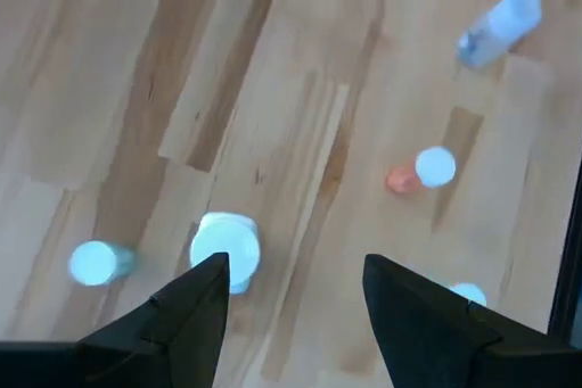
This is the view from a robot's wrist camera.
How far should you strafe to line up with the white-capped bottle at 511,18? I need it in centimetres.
Right: 17.2 cm.
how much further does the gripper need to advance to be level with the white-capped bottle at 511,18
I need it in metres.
0.213 m.
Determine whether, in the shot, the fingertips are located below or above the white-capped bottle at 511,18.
Below.
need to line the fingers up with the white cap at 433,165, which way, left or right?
Right.
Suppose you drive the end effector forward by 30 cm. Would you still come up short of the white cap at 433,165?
Nope.
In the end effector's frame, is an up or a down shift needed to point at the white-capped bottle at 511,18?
Up.
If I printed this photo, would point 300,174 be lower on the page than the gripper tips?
Nope.
